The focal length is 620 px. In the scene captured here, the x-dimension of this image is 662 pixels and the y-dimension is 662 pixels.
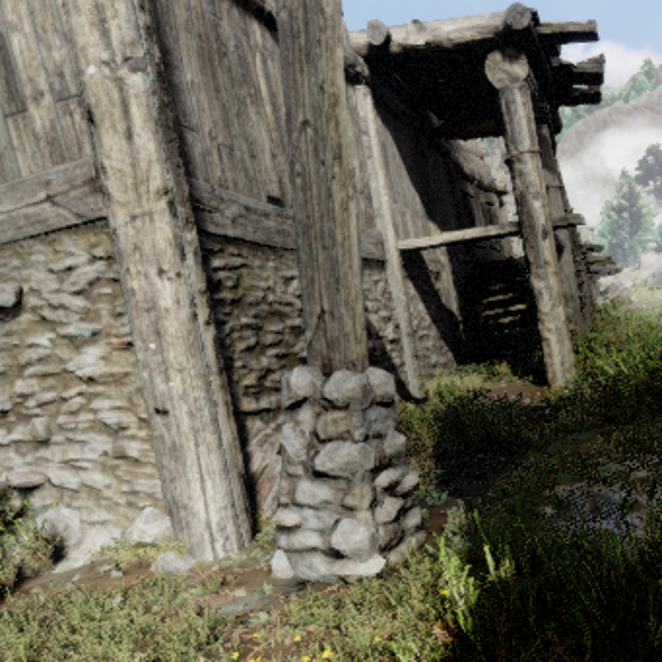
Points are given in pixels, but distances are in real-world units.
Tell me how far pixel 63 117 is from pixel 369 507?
3.54 m

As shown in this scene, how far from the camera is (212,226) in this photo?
5.39 meters

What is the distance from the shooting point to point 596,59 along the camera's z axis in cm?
1124

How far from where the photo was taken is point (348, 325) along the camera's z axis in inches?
151

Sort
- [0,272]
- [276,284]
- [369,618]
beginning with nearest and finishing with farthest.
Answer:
1. [369,618]
2. [0,272]
3. [276,284]

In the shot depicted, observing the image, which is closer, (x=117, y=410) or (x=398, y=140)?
(x=117, y=410)

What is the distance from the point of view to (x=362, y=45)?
9440 mm

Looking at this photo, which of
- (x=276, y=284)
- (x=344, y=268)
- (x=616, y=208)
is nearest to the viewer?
(x=344, y=268)

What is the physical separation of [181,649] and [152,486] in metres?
1.71

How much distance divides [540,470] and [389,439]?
1.72 m

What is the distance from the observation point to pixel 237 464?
4.48m

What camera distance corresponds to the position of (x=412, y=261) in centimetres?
995

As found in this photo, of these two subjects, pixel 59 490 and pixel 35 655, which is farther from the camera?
pixel 59 490

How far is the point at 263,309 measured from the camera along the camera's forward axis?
5.85 m

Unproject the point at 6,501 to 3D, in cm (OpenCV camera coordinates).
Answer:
(-240, 131, 480)

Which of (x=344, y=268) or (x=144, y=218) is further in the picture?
(x=144, y=218)

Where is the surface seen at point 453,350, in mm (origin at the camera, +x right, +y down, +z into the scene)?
(2253, 397, 11139)

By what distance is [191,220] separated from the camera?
474cm

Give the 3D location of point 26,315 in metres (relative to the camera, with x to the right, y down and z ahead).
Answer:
(-2.29, -0.07, 5.10)

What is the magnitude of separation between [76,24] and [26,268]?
172 centimetres

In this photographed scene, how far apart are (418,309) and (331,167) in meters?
6.25

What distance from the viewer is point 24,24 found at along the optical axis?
503 cm

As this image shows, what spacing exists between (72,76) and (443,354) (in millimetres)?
7180
